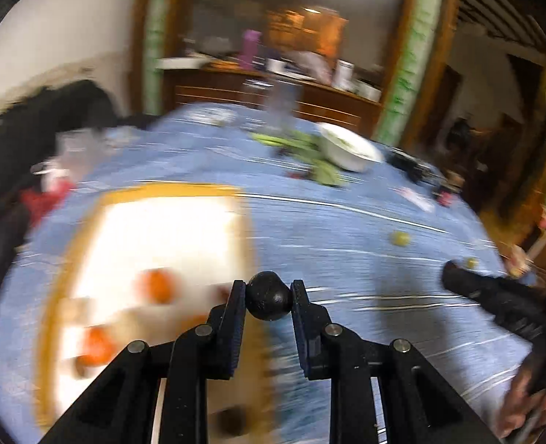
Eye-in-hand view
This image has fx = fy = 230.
Between the dark round fruit @ (x=268, y=299) and pixel (x=172, y=96), what's closest to the camera? Use a full sentence.
Answer:
From the camera's viewpoint, the closer of the dark round fruit @ (x=268, y=299) and pixel (x=172, y=96) is the dark round fruit @ (x=268, y=299).
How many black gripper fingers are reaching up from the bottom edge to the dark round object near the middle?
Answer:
Two fingers
Check if pixel (x=413, y=235) is closer to camera than pixel (x=250, y=144).
Answer:
Yep
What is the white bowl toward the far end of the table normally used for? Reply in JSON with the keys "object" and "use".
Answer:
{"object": "white bowl", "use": "holding or serving food"}
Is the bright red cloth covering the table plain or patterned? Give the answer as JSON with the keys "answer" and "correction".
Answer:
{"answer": "patterned", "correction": "The cloth on the table is blue with pale lines, not bright red."}
Who's farther from the camera here, pixel (x=281, y=153) or pixel (x=345, y=346)? Use a full sentence.
Answer:
Of the pair pixel (x=281, y=153) and pixel (x=345, y=346), the one farther out is pixel (x=281, y=153).
